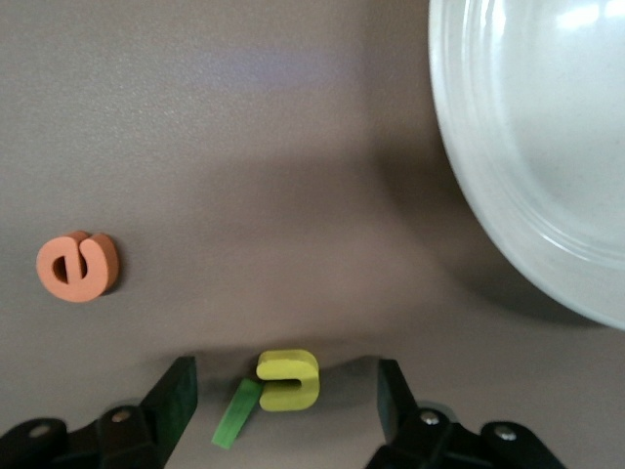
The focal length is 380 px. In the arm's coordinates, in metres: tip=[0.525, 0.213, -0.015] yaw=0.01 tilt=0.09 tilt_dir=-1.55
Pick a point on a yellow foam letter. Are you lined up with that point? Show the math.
Yellow foam letter: at (289, 370)
Going straight down, the gripper lands at: (290, 373)
Gap right in the picture ~ 0.001 m
Gap up in the picture ~ 0.012 m
Picture right, in the arm's axes = (cos(yaw), sin(yaw)) = (cos(0.01), sin(0.01)) = (1.000, 0.010)
Picture up, in the arm's axes = (-sin(yaw), cos(yaw)) = (-0.010, 1.000)
Move = gap right * picture right + gap up * picture up = 0.001 * (1.000, 0.010) + 0.012 * (-0.010, 1.000) = (0.001, 0.012) m
New position = tip + move = (0.525, 0.213) + (0.001, 0.012) = (0.526, 0.225) m
Distance to move = sqrt(0.001**2 + 0.012**2) = 0.012 m
Lined up (within 0.02 m)? 0.012 < 0.02, so yes
